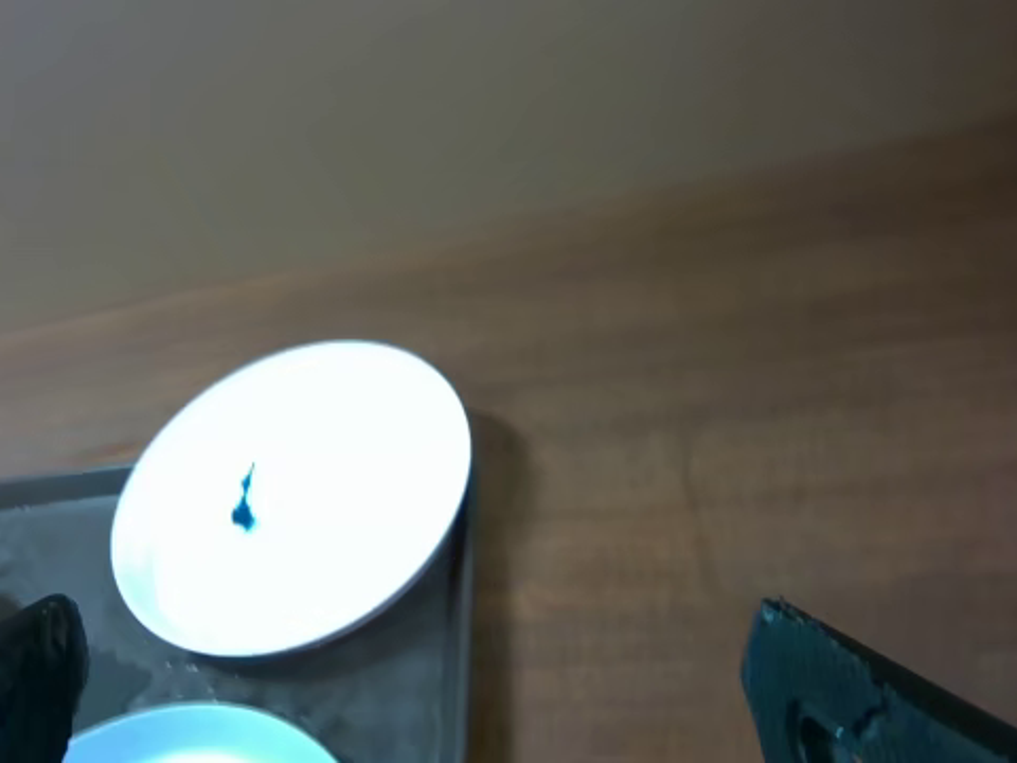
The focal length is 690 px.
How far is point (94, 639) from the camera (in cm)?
32.5
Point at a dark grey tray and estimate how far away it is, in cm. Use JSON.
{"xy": [371, 689], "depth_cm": 26.9}
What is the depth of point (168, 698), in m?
0.289
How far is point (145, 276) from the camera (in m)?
0.632
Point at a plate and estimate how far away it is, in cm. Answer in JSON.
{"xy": [291, 497], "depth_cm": 35.2}
